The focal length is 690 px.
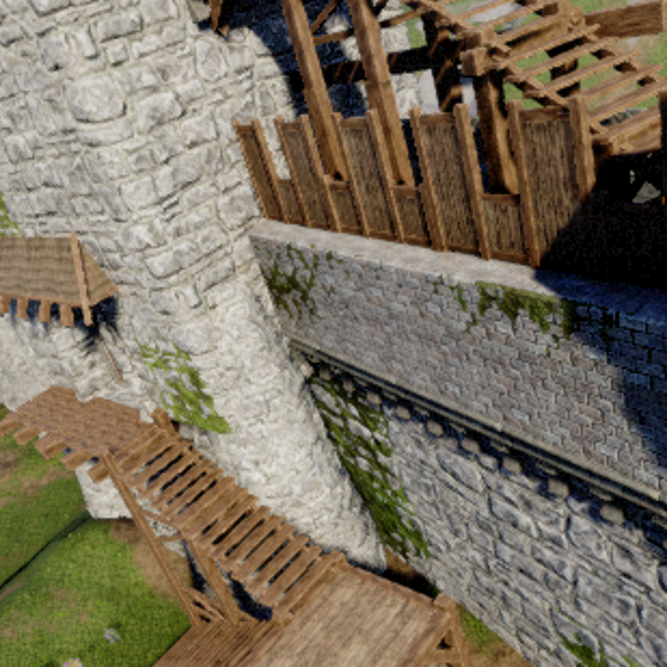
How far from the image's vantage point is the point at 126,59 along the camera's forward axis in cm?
1312

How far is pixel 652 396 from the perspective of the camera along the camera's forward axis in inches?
313

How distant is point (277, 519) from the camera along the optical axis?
1587cm

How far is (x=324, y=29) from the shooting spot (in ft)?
55.0

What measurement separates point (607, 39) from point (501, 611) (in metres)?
11.5

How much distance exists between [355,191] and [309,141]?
135 centimetres

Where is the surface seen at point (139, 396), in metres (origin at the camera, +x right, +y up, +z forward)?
(-4.91, -1.63, 17.42)

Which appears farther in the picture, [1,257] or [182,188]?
[1,257]

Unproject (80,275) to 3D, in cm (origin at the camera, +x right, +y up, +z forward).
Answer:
(-552, 122, 1529)

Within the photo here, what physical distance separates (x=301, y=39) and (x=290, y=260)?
4.07m

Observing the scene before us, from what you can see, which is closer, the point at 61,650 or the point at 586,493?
the point at 586,493

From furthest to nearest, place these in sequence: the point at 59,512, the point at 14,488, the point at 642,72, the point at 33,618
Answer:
the point at 14,488, the point at 59,512, the point at 33,618, the point at 642,72

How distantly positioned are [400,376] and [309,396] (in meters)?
4.57

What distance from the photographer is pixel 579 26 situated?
1000 cm

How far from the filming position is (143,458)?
16643 millimetres

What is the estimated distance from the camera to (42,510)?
27330 mm

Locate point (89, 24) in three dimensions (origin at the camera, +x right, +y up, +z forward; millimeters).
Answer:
(-4281, 5370, 12575)

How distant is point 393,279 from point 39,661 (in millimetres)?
15881

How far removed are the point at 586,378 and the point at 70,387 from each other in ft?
54.4

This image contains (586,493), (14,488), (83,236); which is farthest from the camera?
(14,488)

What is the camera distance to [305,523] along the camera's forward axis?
53.8 ft

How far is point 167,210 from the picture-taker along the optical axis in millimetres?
13995

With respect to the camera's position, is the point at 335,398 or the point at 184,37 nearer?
the point at 184,37
